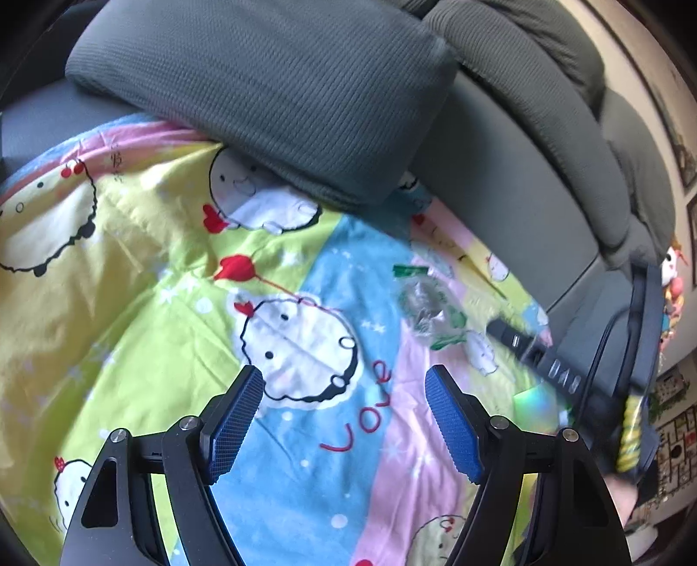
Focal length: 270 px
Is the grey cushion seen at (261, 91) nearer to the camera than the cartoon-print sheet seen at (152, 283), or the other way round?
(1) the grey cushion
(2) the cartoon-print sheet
2
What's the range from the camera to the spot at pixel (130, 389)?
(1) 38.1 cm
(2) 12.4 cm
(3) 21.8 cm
2
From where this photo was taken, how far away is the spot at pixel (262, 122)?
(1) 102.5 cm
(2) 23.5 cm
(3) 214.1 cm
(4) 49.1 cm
2
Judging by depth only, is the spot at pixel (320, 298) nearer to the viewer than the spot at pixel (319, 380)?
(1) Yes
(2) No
2
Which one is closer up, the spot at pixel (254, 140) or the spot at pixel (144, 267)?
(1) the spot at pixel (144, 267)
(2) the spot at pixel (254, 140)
1
